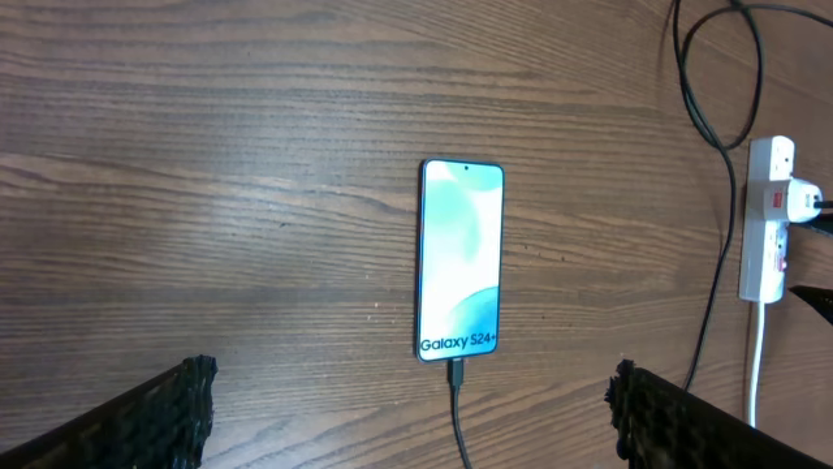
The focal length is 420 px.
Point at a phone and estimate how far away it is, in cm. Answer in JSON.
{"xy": [458, 258], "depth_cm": 33.9}
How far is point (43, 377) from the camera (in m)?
0.231
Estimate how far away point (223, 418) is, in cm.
27.4
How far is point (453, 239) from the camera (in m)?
0.336
